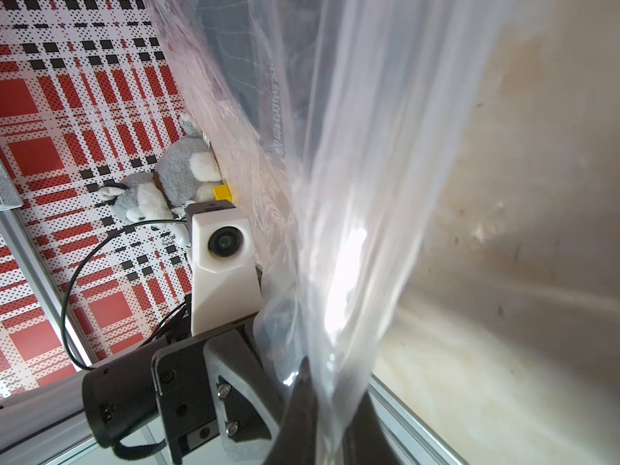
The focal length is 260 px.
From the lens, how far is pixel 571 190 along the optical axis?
0.057m

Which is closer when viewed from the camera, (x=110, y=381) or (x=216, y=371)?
(x=216, y=371)

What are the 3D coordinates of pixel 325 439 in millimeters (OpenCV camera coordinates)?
(4, 48, 66)

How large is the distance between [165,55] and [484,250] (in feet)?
2.643

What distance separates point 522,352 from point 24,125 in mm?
878

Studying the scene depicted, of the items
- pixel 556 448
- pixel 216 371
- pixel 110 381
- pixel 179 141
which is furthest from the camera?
pixel 179 141

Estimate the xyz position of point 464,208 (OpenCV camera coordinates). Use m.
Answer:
(0.051, -0.007, 0.083)

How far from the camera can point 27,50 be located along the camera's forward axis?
579 millimetres

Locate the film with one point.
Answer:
(355, 201)

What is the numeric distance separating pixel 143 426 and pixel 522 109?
0.951ft

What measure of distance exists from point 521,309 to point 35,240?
86.5cm

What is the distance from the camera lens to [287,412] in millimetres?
70

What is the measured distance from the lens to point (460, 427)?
12.0 cm

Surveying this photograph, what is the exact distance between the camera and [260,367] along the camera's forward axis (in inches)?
5.58

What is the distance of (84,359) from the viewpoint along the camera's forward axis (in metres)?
0.673

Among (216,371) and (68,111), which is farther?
(68,111)

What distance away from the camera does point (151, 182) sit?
1.802ft

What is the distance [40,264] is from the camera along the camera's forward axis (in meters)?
0.614
